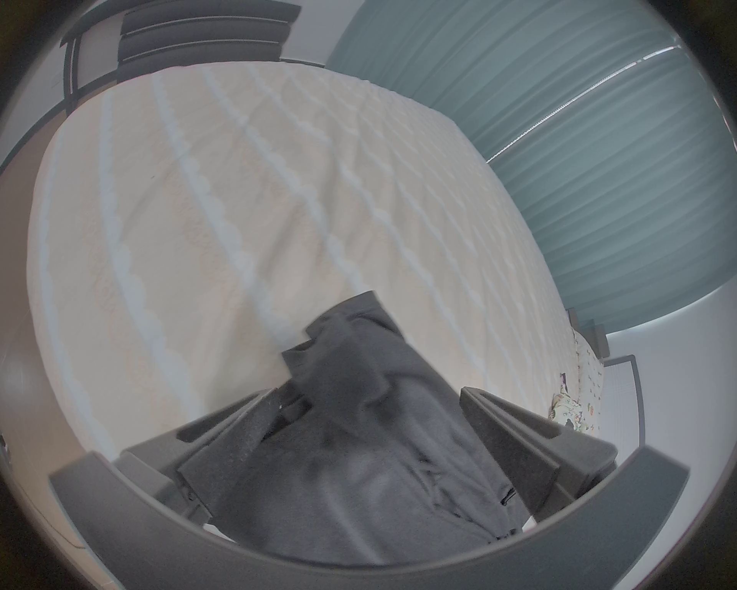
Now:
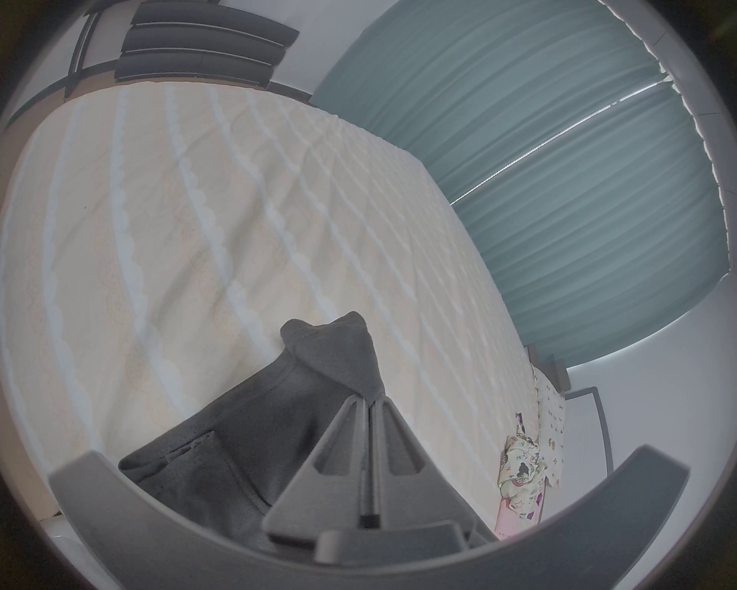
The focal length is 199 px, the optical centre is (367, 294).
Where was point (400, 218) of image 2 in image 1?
[450, 177]
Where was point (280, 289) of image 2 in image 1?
[371, 241]
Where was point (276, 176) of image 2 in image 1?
[340, 139]
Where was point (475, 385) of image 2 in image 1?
[529, 338]
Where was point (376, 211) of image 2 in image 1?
[429, 170]
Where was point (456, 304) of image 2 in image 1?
[508, 260]
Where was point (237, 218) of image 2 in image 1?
[320, 177]
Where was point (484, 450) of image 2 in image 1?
[536, 403]
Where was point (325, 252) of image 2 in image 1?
[399, 207]
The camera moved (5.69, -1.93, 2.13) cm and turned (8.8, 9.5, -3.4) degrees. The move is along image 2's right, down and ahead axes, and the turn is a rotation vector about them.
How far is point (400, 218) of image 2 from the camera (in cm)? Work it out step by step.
Match in image 1: (450, 177)
Lens distortion: too large to triangulate
Depth ≈ 43.8 cm
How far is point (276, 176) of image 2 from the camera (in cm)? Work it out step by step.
Match in image 1: (340, 139)
Lens distortion: too large to triangulate
Depth ≈ 23.1 cm
